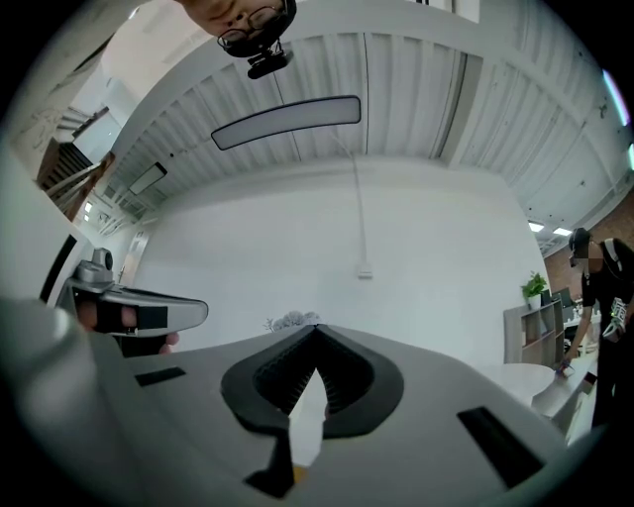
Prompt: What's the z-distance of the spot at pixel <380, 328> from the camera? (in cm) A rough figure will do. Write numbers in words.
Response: seventy-four centimetres

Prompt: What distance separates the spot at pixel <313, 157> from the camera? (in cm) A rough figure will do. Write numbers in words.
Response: one hundred fifty-six centimetres

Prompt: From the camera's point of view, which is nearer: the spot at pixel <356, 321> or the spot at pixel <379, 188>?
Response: the spot at pixel <356, 321>

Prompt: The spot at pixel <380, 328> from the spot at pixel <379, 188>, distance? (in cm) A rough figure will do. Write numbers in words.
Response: one hundred eight centimetres

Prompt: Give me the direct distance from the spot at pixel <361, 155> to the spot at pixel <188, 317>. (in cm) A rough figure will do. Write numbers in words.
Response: one hundred eighty-three centimetres

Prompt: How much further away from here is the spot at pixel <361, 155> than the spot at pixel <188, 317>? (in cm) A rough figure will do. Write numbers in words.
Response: one hundred thirty-four centimetres

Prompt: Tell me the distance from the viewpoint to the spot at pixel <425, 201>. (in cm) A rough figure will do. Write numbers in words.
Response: one hundred five centimetres

